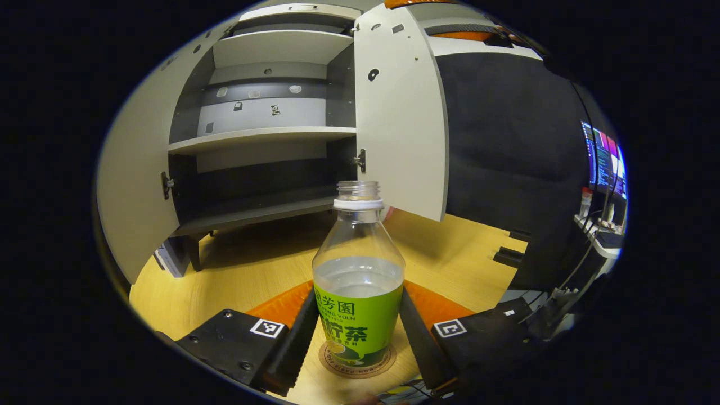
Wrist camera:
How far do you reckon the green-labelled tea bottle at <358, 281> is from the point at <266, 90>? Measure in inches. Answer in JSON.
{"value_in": 28.2}
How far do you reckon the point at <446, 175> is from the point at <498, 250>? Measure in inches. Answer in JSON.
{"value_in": 12.2}
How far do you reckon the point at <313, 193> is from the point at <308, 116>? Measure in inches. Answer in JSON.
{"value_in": 13.9}
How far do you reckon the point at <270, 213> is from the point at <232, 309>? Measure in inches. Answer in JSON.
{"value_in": 9.2}
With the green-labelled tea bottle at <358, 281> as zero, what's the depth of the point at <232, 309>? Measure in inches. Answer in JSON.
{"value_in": 3.9}
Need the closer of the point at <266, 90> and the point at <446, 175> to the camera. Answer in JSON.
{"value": "point at <446, 175>"}
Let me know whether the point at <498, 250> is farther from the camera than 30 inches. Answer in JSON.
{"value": false}
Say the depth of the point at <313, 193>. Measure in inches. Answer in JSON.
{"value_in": 20.0}
